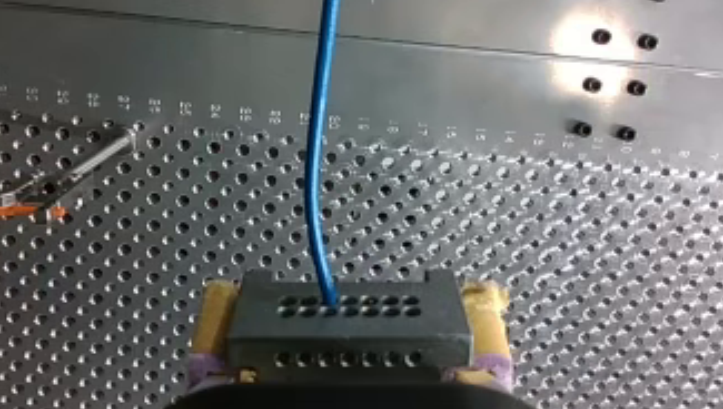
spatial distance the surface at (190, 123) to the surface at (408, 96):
15 cm
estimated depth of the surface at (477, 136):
46 cm
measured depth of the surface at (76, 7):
42 cm
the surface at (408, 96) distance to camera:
45 cm
